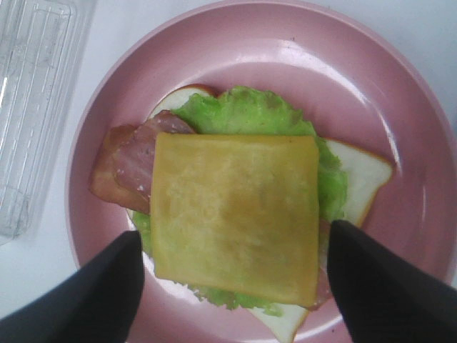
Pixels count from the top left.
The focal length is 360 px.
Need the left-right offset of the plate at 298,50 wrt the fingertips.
right by 1.6 in
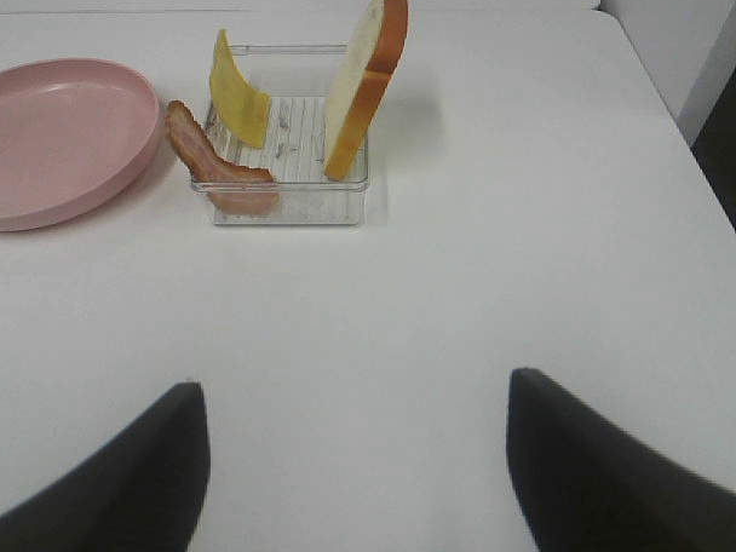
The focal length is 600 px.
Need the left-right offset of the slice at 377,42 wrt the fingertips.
right by 1.0 in
